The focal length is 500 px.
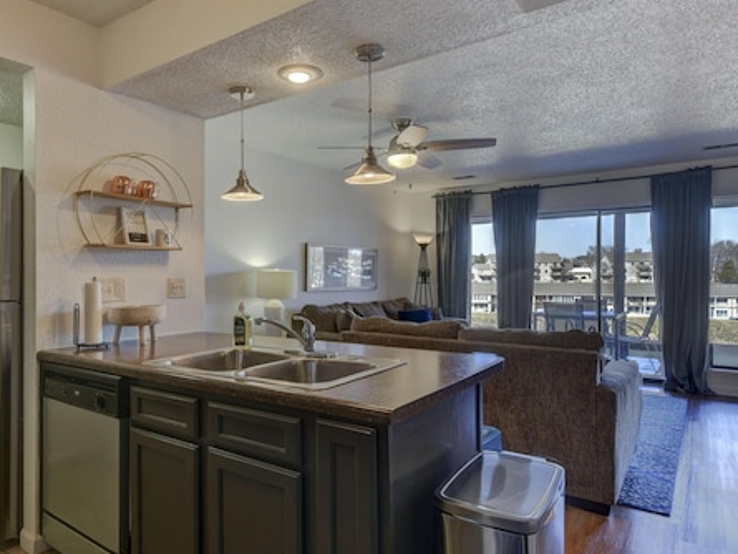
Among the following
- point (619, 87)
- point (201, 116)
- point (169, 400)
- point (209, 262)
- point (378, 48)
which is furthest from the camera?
point (209, 262)

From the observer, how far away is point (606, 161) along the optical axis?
5861 millimetres

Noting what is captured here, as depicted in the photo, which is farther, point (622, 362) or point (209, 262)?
point (209, 262)

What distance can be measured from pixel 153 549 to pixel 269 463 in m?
0.72

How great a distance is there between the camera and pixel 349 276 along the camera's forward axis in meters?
6.28

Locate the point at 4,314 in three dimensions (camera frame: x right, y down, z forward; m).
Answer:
(-1.66, 0.17, 2.10)

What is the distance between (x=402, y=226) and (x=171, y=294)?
5077mm

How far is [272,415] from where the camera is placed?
1456 mm

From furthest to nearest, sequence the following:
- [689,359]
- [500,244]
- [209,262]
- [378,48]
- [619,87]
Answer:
[500,244] > [689,359] > [209,262] > [619,87] > [378,48]

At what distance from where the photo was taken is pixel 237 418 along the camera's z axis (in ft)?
5.03

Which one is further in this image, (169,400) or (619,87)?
(619,87)

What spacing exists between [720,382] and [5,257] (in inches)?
263

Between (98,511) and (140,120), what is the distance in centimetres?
192

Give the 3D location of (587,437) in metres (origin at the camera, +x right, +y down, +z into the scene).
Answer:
(1.19, 0.88, 2.90)

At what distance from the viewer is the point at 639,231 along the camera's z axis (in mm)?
6285

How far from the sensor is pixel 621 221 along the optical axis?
6.38 m

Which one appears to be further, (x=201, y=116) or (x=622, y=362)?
(x=622, y=362)

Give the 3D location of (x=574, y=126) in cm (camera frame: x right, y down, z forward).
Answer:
(173, -128, 447)

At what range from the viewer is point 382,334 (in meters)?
3.57

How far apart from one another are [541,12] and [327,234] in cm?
426

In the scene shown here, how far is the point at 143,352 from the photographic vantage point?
6.98ft

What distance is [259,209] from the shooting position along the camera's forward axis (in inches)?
197

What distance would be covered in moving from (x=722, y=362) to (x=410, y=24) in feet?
18.9
